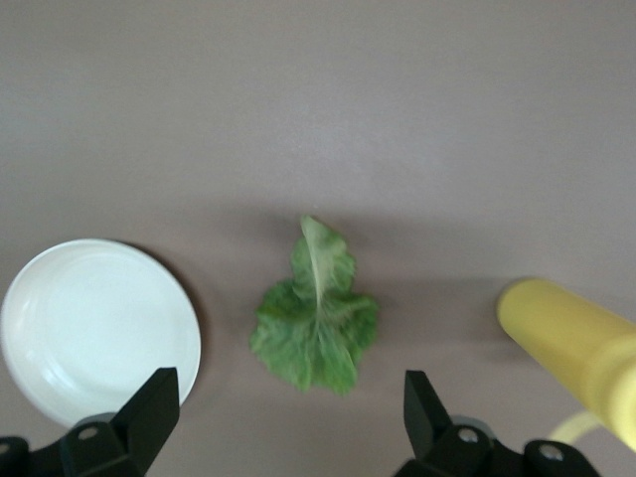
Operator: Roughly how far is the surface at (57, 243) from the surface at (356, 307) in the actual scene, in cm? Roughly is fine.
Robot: roughly 30 cm
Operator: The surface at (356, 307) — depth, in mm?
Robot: roughly 361 mm
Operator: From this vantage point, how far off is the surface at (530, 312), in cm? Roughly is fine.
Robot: roughly 32 cm
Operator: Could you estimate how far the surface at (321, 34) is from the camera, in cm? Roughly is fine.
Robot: roughly 34 cm
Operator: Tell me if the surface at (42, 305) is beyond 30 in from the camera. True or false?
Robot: false
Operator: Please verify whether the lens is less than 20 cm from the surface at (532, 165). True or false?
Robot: false
